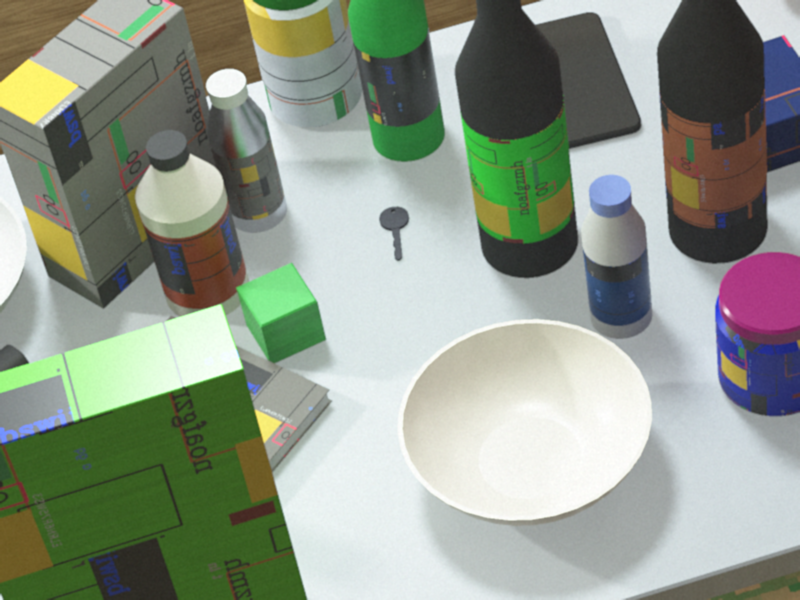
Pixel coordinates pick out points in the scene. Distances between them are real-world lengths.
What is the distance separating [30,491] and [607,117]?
2.252 feet

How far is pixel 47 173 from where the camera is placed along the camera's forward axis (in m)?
1.779

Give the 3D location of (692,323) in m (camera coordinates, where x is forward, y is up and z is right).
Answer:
(1.795, -0.017, 0.218)

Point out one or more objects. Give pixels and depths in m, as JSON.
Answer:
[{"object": "bottle", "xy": [244, 154], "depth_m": 1.849}, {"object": "box", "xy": [99, 136], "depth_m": 1.786}]

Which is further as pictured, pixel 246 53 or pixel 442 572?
pixel 246 53

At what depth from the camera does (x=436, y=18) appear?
228.9 cm

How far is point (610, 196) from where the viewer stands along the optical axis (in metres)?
1.703

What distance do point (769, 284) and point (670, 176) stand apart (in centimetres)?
14.4

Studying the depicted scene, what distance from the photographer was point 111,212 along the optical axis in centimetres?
183.6

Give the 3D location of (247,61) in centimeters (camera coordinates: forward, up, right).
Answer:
(226.4, 22.4, -14.3)

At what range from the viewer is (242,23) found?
2229 millimetres

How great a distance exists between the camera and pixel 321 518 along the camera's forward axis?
5.644ft

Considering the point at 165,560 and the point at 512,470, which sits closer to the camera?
the point at 165,560

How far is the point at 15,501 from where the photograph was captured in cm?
143.4

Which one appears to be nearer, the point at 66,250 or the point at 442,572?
the point at 442,572

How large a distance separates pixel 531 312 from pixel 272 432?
22.0cm

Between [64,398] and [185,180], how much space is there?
387mm

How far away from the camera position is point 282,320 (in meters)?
1.792
